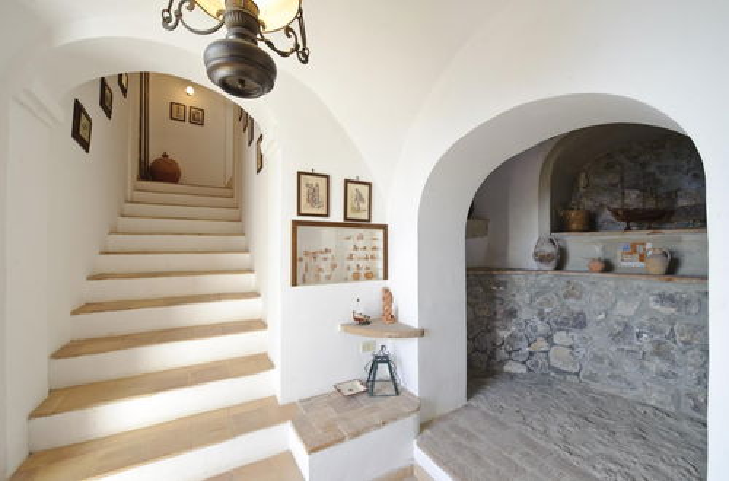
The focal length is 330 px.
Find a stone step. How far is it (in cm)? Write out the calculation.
Pixel: (146, 398)
Endpoints: (29, 427), (271, 372)
Size in the image = sqrt((271 - 29)**2 + (427 - 372)**2) = 248 px
Real size ~ 120.8 cm
Distance from the camera = focal length * real size / size in the image = 330 * 120.8 / 248 = 160.7 cm
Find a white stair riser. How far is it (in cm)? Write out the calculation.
Pixel: (146, 411)
Endpoints: (29, 435), (271, 382)
Size in the image = sqrt((271 - 29)**2 + (435 - 382)**2) = 248 px
Real size ~ 118.6 cm
Distance from the camera = focal length * real size / size in the image = 330 * 118.6 / 248 = 157.8 cm
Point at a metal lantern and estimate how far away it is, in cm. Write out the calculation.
Pixel: (373, 373)
Endpoints: (381, 346), (384, 395)
Size in the image = sqrt((384 - 381)**2 + (395 - 346)**2) = 49 px
Real size ~ 29.4 cm
Distance from the camera = focal length * real size / size in the image = 330 * 29.4 / 49 = 198.0 cm
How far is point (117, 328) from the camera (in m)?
1.86
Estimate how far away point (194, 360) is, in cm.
185.9
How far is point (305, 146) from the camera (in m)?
1.82
